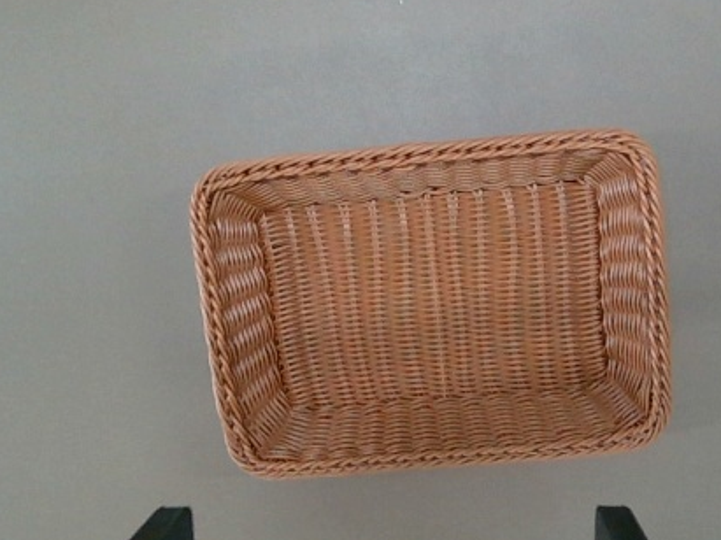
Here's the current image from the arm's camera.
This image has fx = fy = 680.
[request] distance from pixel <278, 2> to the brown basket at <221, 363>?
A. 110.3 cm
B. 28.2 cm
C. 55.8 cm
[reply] B
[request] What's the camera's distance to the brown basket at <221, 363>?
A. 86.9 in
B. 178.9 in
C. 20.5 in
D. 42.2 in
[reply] C
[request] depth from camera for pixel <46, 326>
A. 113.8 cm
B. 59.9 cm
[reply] B
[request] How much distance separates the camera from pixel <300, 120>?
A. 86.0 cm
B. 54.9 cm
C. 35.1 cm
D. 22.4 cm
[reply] B
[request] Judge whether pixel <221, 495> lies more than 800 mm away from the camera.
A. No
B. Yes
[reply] A
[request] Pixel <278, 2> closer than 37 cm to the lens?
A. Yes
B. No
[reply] B
